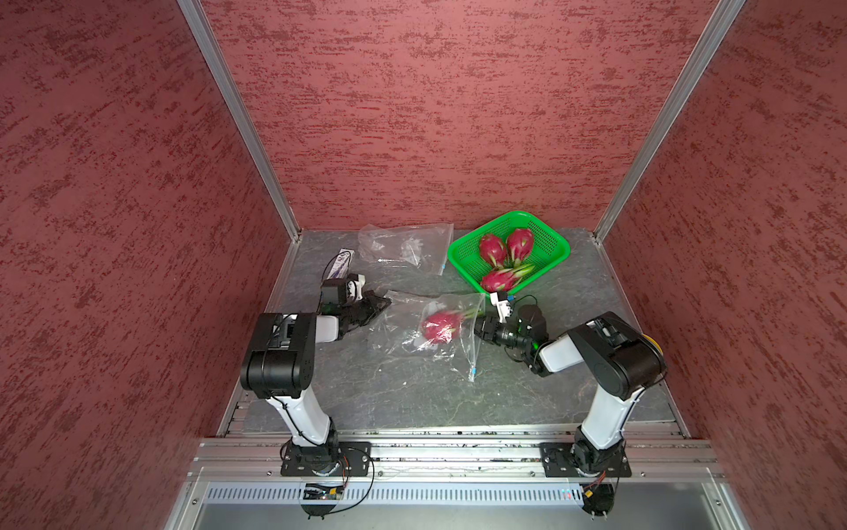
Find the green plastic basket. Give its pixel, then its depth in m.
(550, 247), 1.130 m
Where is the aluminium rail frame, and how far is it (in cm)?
(425, 453), 77.2 cm
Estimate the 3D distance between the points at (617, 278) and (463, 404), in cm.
74.5
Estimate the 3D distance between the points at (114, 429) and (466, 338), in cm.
72.2
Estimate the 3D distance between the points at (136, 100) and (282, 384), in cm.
60.1
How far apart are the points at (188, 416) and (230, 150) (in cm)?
67.9
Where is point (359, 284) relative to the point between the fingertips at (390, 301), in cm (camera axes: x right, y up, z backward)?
-8.4, 5.6, 4.0
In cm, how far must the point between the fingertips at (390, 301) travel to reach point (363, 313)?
12.0
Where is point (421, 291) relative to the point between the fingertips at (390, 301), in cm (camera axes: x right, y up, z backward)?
9.2, 2.4, -9.3
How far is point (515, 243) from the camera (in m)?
1.109
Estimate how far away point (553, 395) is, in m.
0.858
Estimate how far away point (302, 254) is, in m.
1.169
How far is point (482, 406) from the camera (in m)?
0.838
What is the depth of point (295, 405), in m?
0.532
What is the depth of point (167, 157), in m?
0.673
